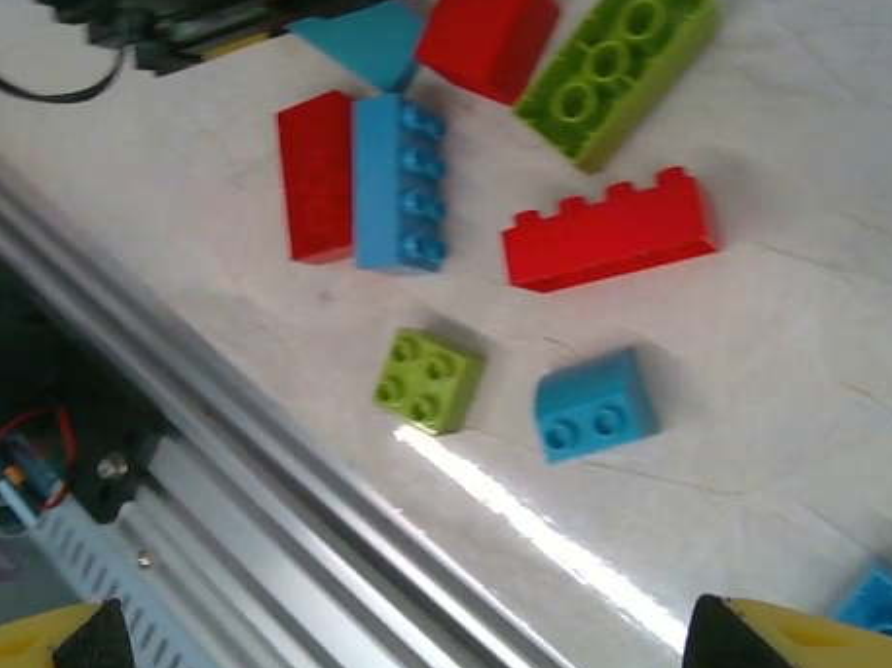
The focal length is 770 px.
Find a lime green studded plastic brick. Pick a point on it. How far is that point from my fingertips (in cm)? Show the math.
Where the fingertips would meet: pixel (406, 641), depth ≈ 9.3 cm
Lime green studded plastic brick: pixel (618, 59), depth ≈ 25.3 cm
Forward = object depth - fingertip depth = 25.3 - 9.3 = 16.0 cm
Right of the fingertips ≈ 7.3 cm
Down from the fingertips ≈ -13.3 cm
Total distance = √(forward² + right² + down²) = √(16.0² + 7.3² + (-13.3)²) = 22.0 cm
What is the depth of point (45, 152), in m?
0.436
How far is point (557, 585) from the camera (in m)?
0.275
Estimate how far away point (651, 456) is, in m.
0.259
